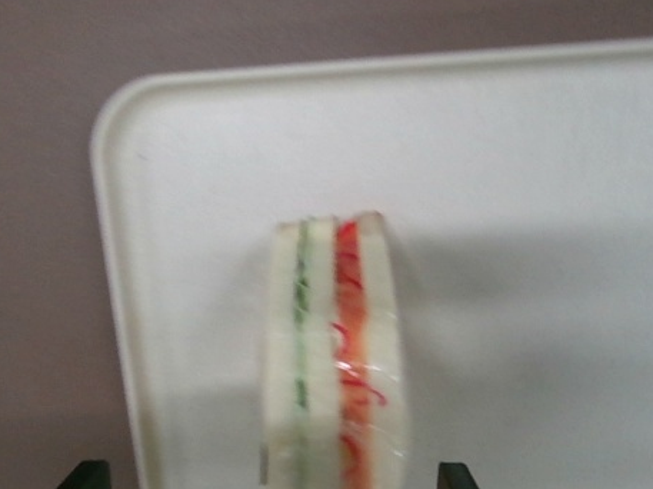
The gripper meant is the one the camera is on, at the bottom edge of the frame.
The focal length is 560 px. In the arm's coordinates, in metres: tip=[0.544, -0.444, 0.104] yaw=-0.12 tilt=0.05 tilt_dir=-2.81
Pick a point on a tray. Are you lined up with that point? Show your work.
Tray: at (573, 228)
Spot straight below the gripper: (283, 448)
Gap right in the image: about 0.121 m
Gap up in the image: about 0.062 m
Image right, in the arm's axes = (cos(yaw), sin(yaw)) = (cos(-0.12), sin(-0.12)) = (0.993, -0.120)
Image up, in the arm's axes = (-sin(yaw), cos(yaw)) = (0.120, 0.993)
Move = gap right * image right + gap up * image up = 0.121 * (0.993, -0.120) + 0.062 * (0.120, 0.993) = (0.128, 0.047) m
Goal = tip + move = (0.544, -0.444) + (0.128, 0.047) = (0.672, -0.397) m
Length of the move = sqrt(0.128^2 + 0.047^2) = 0.136 m
Lined up (within 0.02 m)? 0.136 >= 0.02, so no
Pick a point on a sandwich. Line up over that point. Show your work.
Sandwich: at (333, 413)
Spot straight below the gripper: (283, 448)
Gap right in the image: about 0.016 m
Gap up in the image: about 0.011 m
Image right, in the arm's axes = (cos(yaw), sin(yaw)) = (cos(-0.12), sin(-0.12)) = (0.993, -0.120)
Image up, in the arm's axes = (-sin(yaw), cos(yaw)) = (0.120, 0.993)
Move = gap right * image right + gap up * image up = 0.016 * (0.993, -0.120) + 0.011 * (0.120, 0.993) = (0.017, 0.009) m
Goal = tip + move = (0.544, -0.444) + (0.017, 0.009) = (0.561, -0.435) m
Length of the move = sqrt(0.017^2 + 0.009^2) = 0.019 m
Already lined up (within 0.02 m)? 0.019 < 0.02, so yes
